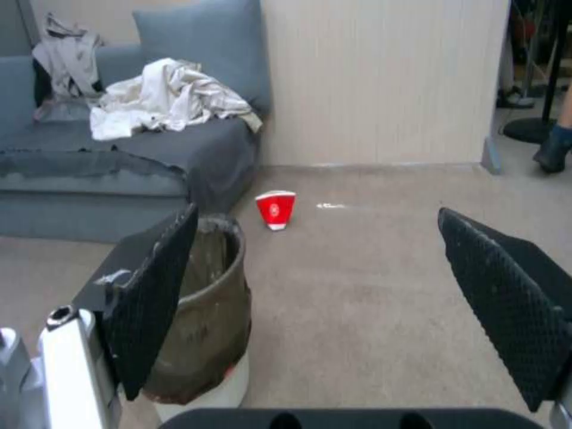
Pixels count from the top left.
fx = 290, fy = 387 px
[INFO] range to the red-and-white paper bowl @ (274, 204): 111.0 centimetres
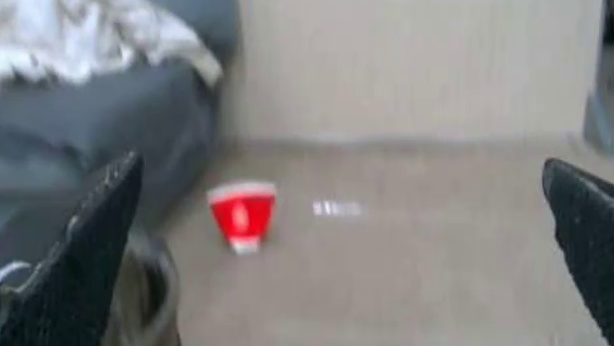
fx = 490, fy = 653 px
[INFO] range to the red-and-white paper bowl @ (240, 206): 108.7 centimetres
